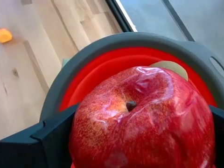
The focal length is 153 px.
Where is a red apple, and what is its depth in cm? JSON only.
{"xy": [143, 122], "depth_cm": 6.5}
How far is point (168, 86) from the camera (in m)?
0.077
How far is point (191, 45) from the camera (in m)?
0.185
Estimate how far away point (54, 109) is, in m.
0.126
